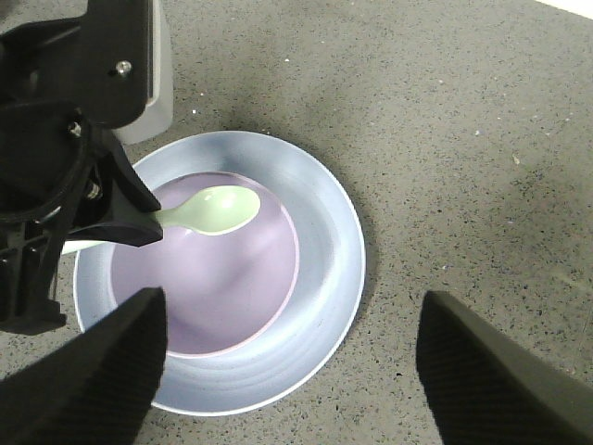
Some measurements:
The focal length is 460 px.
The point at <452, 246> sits 37.8 centimetres from the camera.
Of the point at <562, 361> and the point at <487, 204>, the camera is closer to the point at <562, 361>.
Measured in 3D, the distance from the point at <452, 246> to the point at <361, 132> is 13.2 centimetres.
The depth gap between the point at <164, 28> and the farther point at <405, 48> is 28.4 centimetres.
